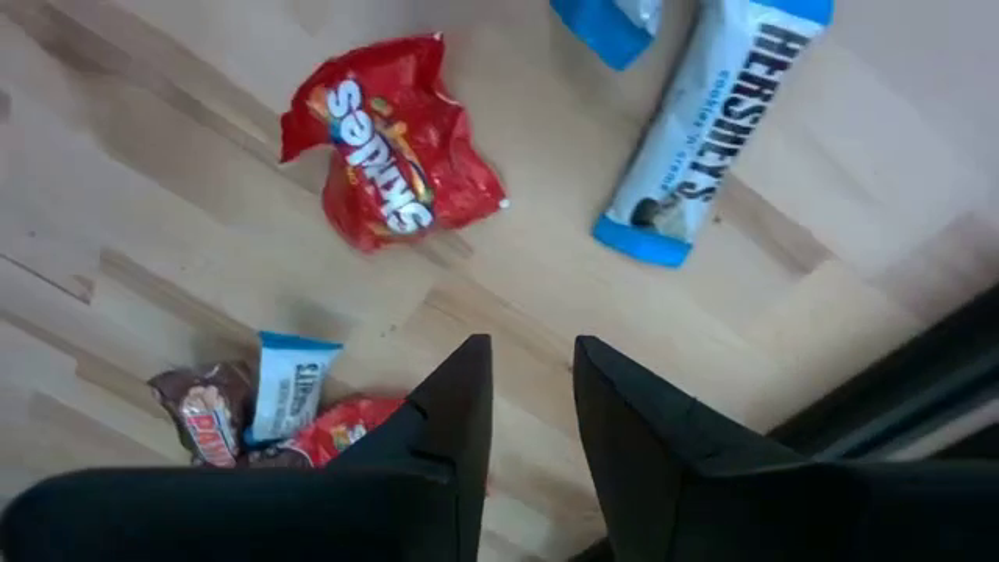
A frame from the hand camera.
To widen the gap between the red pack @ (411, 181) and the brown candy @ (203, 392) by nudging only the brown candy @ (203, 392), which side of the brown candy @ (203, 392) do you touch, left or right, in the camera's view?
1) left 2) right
2) right
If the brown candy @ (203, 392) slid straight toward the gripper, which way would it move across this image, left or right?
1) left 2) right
2) right
